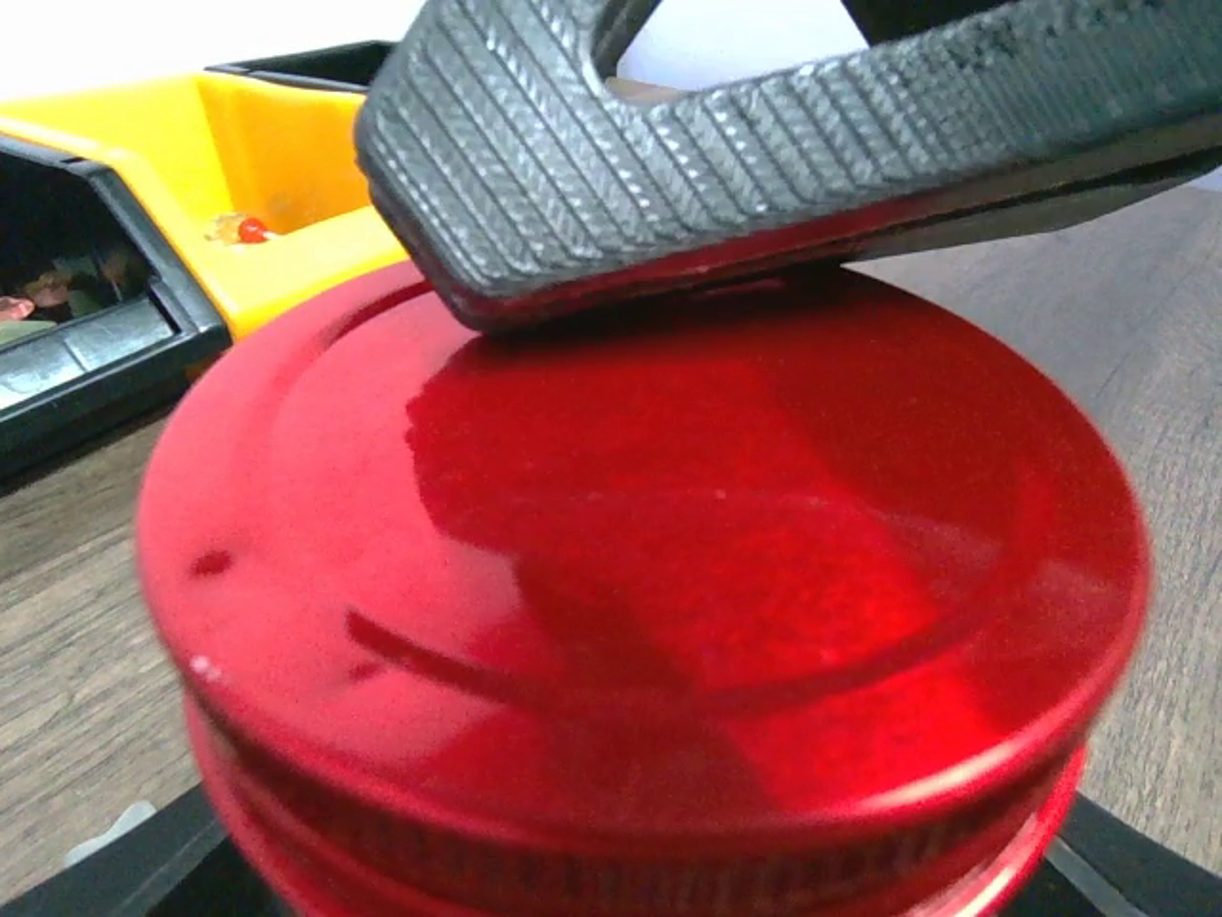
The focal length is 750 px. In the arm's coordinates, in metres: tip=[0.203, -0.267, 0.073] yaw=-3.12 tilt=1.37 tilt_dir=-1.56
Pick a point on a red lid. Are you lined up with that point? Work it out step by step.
Red lid: at (631, 574)
Where the gripper would land if lowered straight down: (623, 737)
Gap right in the image ≈ -0.003 m
Gap up in the image ≈ -0.024 m, after correcting for the viewing angle (in raw pixels, the point is above the landing spot)
Image right, in the arm's axes = (cos(yaw), sin(yaw)) = (cos(-3.12), sin(-3.12)) = (-1.000, -0.022)
Image up, in the arm's axes = (-sin(yaw), cos(yaw)) = (0.022, -1.000)
Move = gap right * image right + gap up * image up = -0.003 * (-1.000, -0.022) + (-0.024) * (0.022, -1.000) = (0.002, 0.024) m
Target = tip + move = (0.203, -0.267) + (0.002, 0.024) = (0.205, -0.243) m
Distance to move = sqrt(0.002^2 + 0.024^2) = 0.024 m
Lined up (within 0.02 m)? 0.024 >= 0.02, so no
